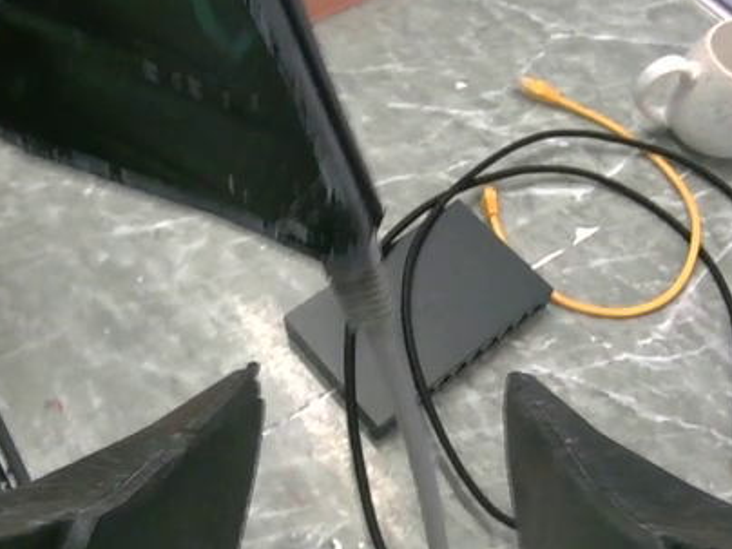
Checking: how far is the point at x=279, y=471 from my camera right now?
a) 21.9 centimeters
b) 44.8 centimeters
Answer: b) 44.8 centimeters
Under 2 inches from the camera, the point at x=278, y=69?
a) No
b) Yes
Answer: a) No
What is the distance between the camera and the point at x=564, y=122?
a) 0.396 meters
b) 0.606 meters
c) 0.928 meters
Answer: b) 0.606 meters
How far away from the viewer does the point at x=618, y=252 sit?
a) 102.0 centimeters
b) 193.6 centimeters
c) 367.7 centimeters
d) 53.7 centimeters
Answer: d) 53.7 centimeters
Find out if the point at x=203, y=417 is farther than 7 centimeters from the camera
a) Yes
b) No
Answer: a) Yes
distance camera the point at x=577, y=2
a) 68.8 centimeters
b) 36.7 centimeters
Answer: a) 68.8 centimeters
